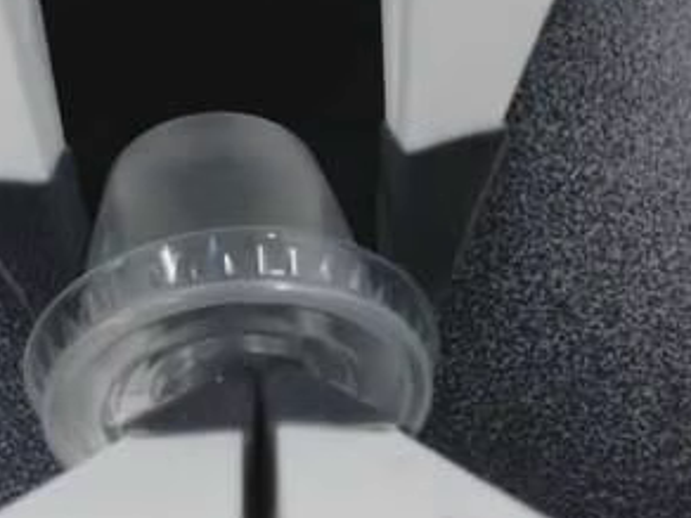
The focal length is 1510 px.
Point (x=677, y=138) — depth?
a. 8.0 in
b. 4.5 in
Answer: a
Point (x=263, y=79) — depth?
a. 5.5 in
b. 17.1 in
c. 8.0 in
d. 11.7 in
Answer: c
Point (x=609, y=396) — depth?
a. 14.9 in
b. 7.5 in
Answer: b
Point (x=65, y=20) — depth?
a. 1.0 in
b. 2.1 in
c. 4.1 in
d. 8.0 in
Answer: d
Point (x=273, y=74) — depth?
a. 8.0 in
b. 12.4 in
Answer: a
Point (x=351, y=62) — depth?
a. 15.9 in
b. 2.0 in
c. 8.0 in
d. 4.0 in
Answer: c
